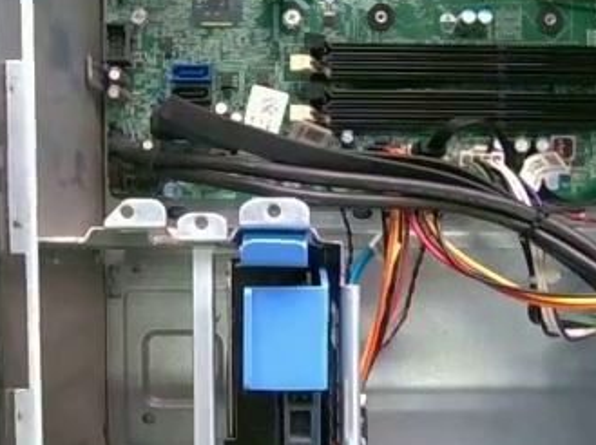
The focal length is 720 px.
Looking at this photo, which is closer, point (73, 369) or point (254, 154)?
point (254, 154)

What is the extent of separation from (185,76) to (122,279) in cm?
9.6

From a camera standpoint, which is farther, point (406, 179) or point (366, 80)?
point (366, 80)

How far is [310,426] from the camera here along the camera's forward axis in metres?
0.18

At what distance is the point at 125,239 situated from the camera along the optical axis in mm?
194

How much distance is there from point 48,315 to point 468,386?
0.19 m

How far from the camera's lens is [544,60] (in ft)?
1.04

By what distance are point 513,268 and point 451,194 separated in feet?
0.31

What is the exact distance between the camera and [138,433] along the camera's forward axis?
32.6cm

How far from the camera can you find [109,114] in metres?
0.32

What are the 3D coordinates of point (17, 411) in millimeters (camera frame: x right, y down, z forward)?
(-66, 45, 166)

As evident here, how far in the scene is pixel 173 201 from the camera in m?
0.32

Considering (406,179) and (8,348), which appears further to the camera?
(406,179)

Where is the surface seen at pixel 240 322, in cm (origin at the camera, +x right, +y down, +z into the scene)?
(-1.5, 2.5, 17.9)

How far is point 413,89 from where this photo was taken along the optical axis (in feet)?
1.05

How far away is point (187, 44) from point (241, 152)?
90 mm

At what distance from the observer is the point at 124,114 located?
1.047ft

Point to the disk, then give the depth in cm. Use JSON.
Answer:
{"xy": [283, 339], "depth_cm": 17.7}
